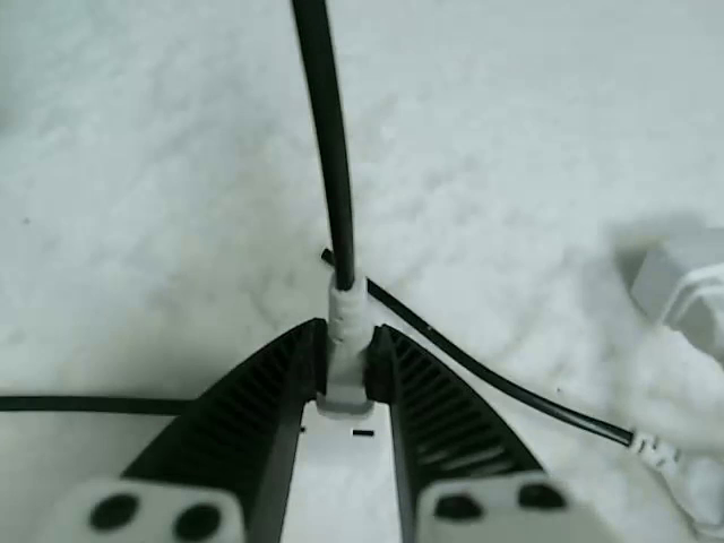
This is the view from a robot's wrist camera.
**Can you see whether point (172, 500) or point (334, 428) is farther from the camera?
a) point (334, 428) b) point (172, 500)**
a)

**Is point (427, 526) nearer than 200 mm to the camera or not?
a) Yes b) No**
a)

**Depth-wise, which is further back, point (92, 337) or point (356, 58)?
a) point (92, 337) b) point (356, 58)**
b)

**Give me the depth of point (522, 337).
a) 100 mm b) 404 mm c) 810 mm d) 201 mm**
d)

